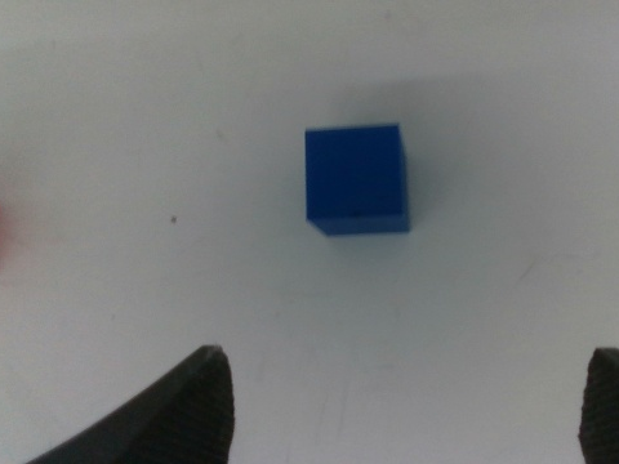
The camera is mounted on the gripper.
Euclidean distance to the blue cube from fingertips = 20 cm
